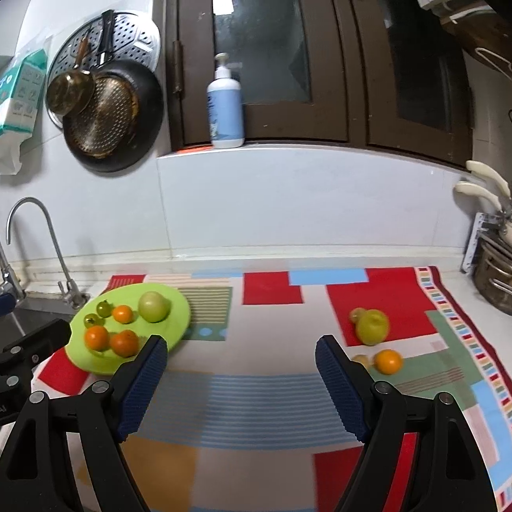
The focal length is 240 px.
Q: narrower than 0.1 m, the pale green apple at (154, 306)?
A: yes
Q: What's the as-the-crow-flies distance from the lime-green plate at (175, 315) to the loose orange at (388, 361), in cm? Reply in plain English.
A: Straight-line distance, the lime-green plate at (175, 315) to the loose orange at (388, 361): 31.7 cm.
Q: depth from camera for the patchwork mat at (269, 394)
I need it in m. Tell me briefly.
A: The patchwork mat at (269, 394) sits 0.257 m from the camera.
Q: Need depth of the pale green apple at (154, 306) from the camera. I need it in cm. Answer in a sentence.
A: The camera is separated from the pale green apple at (154, 306) by 35.9 cm.
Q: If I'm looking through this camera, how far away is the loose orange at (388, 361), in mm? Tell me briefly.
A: The depth of the loose orange at (388, 361) is 248 mm.
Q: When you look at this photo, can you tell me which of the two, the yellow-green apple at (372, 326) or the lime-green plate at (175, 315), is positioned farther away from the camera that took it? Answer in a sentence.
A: Comparing the lime-green plate at (175, 315) and the yellow-green apple at (372, 326), the more distant object is the lime-green plate.
